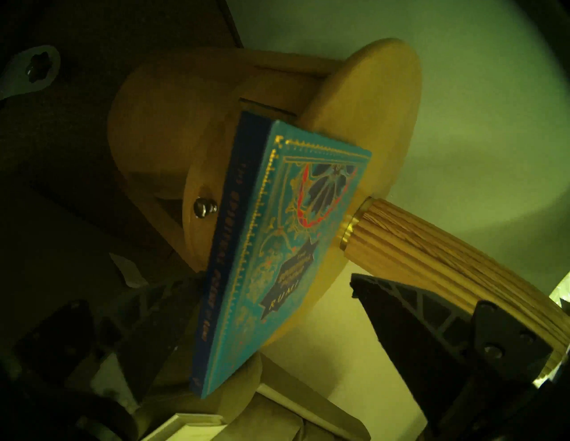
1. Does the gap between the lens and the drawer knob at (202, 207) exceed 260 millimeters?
No
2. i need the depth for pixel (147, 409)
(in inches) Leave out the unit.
7.1
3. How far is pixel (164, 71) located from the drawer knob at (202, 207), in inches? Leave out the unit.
14.6
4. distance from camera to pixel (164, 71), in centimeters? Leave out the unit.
37.4
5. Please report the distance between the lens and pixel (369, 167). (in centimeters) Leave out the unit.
27.5
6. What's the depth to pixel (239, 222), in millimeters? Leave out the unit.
91
